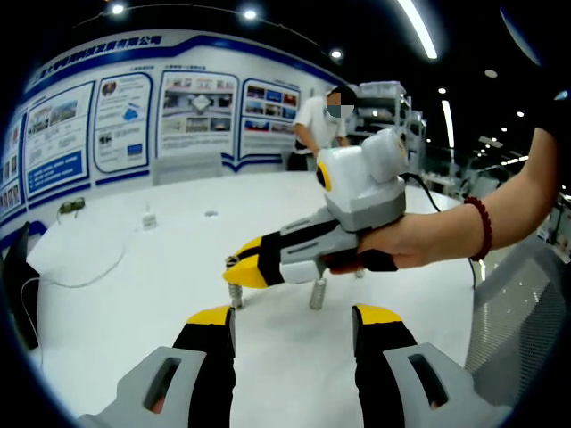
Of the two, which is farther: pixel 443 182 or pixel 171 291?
pixel 443 182

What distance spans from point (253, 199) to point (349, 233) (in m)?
0.53

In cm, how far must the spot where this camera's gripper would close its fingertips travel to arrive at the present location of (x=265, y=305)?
11.5

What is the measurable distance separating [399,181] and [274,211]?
419mm

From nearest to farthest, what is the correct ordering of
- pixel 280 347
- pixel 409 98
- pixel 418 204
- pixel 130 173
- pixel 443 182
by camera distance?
pixel 280 347, pixel 418 204, pixel 130 173, pixel 409 98, pixel 443 182

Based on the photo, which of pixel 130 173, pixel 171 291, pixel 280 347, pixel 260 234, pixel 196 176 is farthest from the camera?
pixel 130 173

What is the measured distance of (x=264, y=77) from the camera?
2.00 metres

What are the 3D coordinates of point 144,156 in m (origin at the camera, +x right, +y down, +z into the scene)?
(-1.528, -0.657, 1.483)

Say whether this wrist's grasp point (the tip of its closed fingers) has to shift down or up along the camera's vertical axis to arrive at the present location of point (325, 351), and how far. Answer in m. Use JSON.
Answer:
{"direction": "down", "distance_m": 0.075}

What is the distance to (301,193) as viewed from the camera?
772 mm

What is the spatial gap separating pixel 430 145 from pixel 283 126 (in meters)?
4.29

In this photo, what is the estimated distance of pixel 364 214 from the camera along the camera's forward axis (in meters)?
0.13

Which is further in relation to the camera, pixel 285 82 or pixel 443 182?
pixel 443 182

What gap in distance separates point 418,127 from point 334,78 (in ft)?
5.97

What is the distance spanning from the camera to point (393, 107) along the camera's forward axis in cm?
202.5

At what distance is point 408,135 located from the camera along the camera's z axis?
2.66m

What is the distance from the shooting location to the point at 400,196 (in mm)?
133

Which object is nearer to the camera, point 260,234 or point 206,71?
point 260,234

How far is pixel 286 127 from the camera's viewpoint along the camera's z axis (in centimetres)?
255.8

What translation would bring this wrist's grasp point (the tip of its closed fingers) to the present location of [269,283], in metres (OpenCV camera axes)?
(-0.021, -0.001, 0.046)

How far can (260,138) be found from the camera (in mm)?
2360

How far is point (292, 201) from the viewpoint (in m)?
0.65

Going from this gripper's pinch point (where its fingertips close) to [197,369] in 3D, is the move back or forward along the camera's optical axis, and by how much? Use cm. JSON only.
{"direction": "back", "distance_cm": 7.1}

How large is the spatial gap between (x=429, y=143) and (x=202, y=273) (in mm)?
5836

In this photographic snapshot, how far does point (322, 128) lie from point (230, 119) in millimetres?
1218

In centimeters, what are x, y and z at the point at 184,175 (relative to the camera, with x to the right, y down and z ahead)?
(-60.3, -24.9, 93.9)

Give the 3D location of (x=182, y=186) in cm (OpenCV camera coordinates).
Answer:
(-52.2, -15.5, 80.4)
